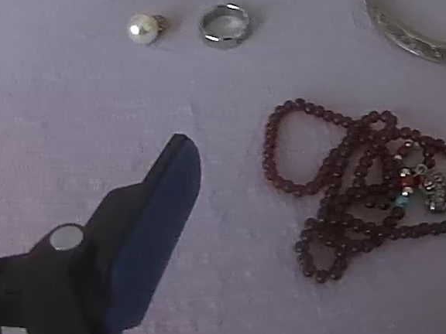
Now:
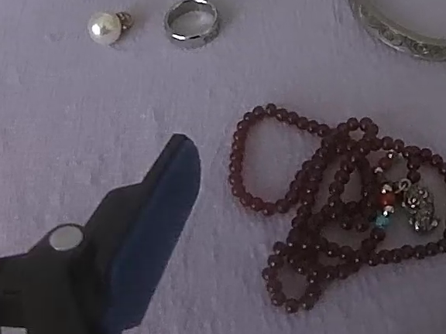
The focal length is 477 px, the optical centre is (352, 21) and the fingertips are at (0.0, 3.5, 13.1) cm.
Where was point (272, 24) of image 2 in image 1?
[298, 28]
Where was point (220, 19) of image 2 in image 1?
[250, 24]
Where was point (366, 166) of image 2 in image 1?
[386, 153]
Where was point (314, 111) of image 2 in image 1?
[339, 105]
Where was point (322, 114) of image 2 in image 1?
[346, 108]
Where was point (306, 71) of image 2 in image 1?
[330, 70]
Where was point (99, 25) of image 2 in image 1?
[138, 26]
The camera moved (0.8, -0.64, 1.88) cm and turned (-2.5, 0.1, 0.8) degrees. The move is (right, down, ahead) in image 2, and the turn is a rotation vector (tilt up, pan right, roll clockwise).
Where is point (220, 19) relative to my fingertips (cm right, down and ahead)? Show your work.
In image 1: (250, 24)
Lens distortion: too large to triangulate
Depth by eye ≈ 18.1 cm
Right of the camera = (x - centre x) * depth / focal length = (220 - 352) * 18.1 / 477 = -5.0 cm
Down from the camera = (y - centre y) * depth / focal length = (19 - 21) * 18.1 / 477 = -0.1 cm
From the fingertips = (right, down, depth) - fingertips = (-5.0, -0.1, 18.1) - (0.0, 3.5, 13.1) = (-5.0, -3.6, 5.0) cm
If I closed now, would that point be between the fingertips? no
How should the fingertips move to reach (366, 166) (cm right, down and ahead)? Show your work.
In image 1: (386, 153)
Lens distortion: small
Without the rotation = (386, 153) rotated by (2.5, -0.1, -0.8) degrees = (386, 130)
Disparity in y = 130 - 166 = -36 px
Pixels from centre = 130 - 21 = 109 px
Depth = (focal length * move down - pixels from centre * move ahead) / disparity = (477 * (-0.64) - 109 * 1.88) / (-36) = (-305.28 - 204.92) / (-36) = -510.2 / (-36) = 14.2 cm
Right of the camera ≈ 0.4 cm
Down from the camera ≈ 4.5 cm
From the fingertips = (right, down, depth) - fingertips = (0.4, 4.5, 14.2) - (0.0, 3.5, 13.1) = (0.4, 1.0, 1.1) cm
If I closed now, would that point be between the fingertips? maybe
